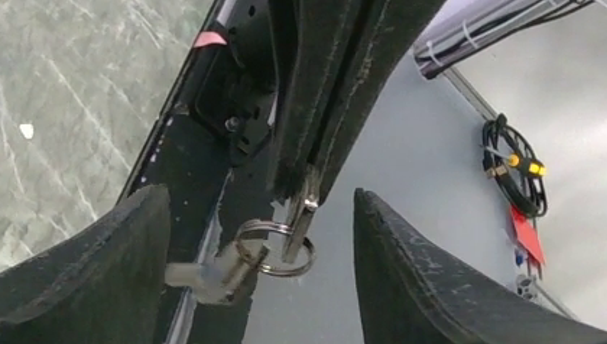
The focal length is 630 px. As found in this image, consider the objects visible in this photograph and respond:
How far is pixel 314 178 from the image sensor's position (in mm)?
141

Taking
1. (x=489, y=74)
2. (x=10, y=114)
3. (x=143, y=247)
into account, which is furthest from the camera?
(x=489, y=74)

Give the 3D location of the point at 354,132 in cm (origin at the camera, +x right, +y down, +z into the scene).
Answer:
(1.1, -0.9, 13.8)

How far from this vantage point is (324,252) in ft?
1.797

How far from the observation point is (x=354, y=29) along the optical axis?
0.410 ft

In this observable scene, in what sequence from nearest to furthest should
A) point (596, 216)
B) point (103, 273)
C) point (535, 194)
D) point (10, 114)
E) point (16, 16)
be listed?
1. point (103, 273)
2. point (10, 114)
3. point (16, 16)
4. point (535, 194)
5. point (596, 216)

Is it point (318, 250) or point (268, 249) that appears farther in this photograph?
point (318, 250)

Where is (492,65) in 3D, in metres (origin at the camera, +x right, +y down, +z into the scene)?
(0.315, -0.178, 1.041)

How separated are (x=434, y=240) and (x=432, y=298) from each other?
0.627 metres

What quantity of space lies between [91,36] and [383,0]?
14.76 inches

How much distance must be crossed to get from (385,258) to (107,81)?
38.5 cm

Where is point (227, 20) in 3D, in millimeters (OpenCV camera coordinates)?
(-69, -138, 560)

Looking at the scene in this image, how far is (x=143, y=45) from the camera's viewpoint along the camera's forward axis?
483 mm

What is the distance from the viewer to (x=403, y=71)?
2.640ft

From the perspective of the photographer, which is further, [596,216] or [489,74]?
[596,216]

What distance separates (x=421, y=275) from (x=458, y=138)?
0.781 metres

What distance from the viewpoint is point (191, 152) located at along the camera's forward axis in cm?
47.4

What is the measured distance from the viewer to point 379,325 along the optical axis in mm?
105

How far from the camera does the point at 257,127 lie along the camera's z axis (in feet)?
1.744

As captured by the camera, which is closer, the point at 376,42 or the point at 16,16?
the point at 376,42

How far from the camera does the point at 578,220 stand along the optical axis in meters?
1.355

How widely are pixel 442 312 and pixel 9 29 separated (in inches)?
15.70

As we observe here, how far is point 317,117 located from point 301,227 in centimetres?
2.4
